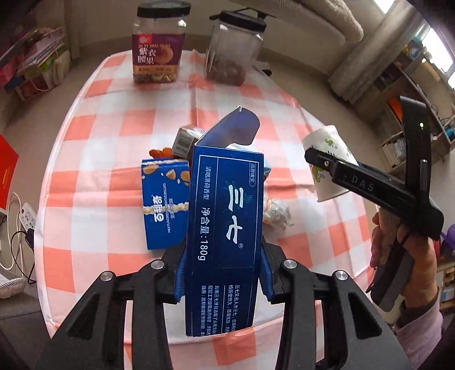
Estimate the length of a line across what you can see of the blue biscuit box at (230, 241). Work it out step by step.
True size ≈ 4.0 cm
Edges: (186, 239), (260, 244)
Size in pixels = sqrt((260 - 186)^2 + (244 - 239)^2) = 74 px
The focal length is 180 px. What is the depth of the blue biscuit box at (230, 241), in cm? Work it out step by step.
Depth = focal length * true size / size in pixels = 180 * 4.0 / 74 = 9.7 cm
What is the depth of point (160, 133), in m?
0.248
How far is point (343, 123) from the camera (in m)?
0.986
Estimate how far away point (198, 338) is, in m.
0.157
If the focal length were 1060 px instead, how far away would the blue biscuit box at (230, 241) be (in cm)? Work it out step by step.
Depth = focal length * true size / size in pixels = 1060 * 4.0 / 74 = 57.3 cm
